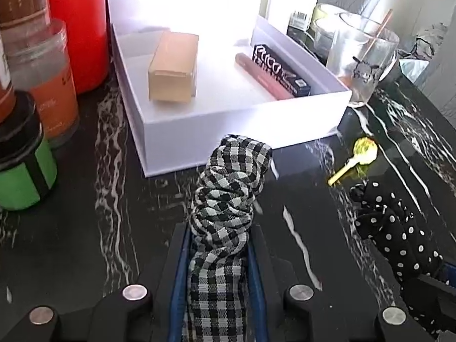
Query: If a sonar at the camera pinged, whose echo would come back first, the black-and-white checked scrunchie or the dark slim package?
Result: The black-and-white checked scrunchie.
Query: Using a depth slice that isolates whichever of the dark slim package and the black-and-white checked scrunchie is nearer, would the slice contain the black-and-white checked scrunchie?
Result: Yes.
